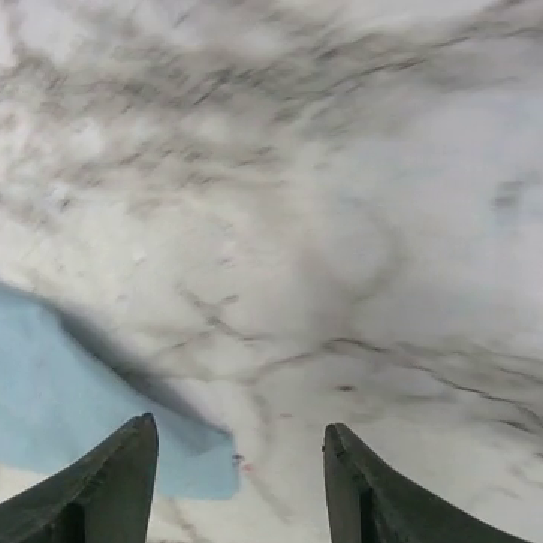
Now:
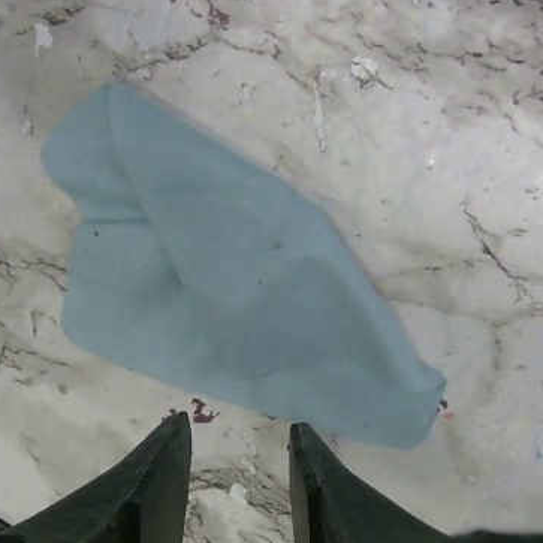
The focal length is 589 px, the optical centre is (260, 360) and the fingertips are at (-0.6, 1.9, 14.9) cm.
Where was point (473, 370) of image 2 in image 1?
[249, 425]
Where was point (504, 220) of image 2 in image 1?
[217, 291]
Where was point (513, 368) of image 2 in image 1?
[280, 418]
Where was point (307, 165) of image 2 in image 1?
[55, 282]
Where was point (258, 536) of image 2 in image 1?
out of view
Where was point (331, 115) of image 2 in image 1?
[54, 237]
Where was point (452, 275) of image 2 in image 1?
[197, 347]
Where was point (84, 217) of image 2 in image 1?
out of view
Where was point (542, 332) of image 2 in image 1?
[290, 382]
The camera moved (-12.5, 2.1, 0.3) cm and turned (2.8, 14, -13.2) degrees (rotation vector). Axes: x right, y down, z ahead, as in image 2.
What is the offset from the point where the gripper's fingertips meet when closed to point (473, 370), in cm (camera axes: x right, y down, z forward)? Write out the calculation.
In image 1: (249, 425)
Lens distortion: small
Without the rotation = (249, 425) rotated by (-2.8, -14, 13.2) degrees = (83, 436)
Shift in x = 83 - 473 = -390 px
Pixels from centre = 83 - 260 = -177 px
Depth = (focal length * move right - pixels from centre * move ahead) / shift = (589 * (-12.5) - (-177) * 0.3) / (-390) = (-7362.5 - (-53.1)) / (-390) = -7309.4 / (-390) = 18.7 cm
Right of the camera = (x - centre x) * depth / focal length = (473 - 260) * 18.7 / 589 = 6.8 cm
Down from the camera = (y - centre y) * depth / focal length = (370 - 360) * 18.7 / 589 = 0.3 cm
Offset = (right, down, depth) - fingertips = (6.8, 0.3, 18.7) - (-0.6, 1.9, 14.9) = (7.4, -1.6, 3.8) cm
Would the fingertips close on that exact spot? no
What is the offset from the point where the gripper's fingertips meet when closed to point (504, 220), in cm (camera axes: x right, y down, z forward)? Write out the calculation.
In image 1: (217, 291)
Lens distortion: small
Without the rotation = (217, 291) rotated by (-2.8, -14, 13.2) degrees = (83, 292)
Shift in x = 83 - 504 = -421 px
Pixels from centre = 83 - 260 = -177 px
Depth = (focal length * move right - pixels from centre * move ahead) / shift = (589 * (-12.5) - (-177) * 0.3) / (-421) = (-7362.5 - (-53.1)) / (-421) = -7309.4 / (-421) = 17.4 cm
Right of the camera = (x - centre x) * depth / focal length = (504 - 260) * 17.4 / 589 = 7.2 cm
Down from the camera = (y - centre y) * depth / focal length = (220 - 360) * 17.4 / 589 = -4.1 cm
Offset = (right, down, depth) - fingertips = (7.2, -4.1, 17.4) - (-0.6, 1.9, 14.9) = (7.8, -6.0, 2.5) cm
Would the fingertips close on that exact spot? no
